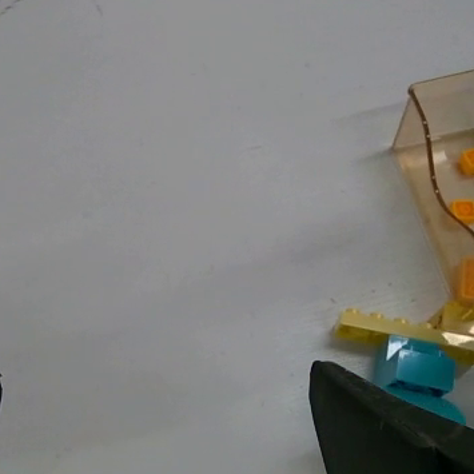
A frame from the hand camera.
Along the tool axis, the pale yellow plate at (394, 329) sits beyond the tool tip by 0.124 metres.
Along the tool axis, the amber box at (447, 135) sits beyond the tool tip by 0.292 metres.
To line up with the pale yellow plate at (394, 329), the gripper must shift right.
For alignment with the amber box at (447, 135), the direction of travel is right.
